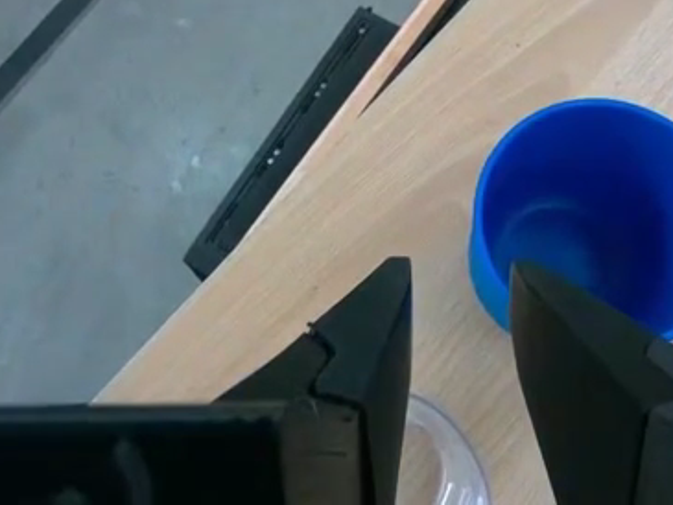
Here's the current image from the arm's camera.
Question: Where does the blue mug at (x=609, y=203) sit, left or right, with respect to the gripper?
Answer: right

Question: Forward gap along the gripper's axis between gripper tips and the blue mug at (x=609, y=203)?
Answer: approx. 5.8 inches

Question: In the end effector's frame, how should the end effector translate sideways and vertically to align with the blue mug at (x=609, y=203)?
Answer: right 3.1 inches, down 1.8 inches

